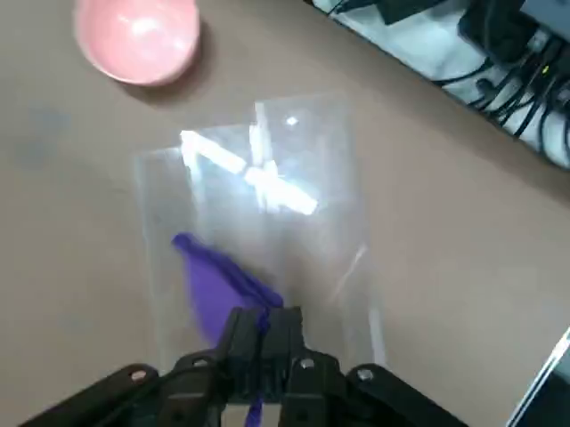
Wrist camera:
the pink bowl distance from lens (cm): 42.5
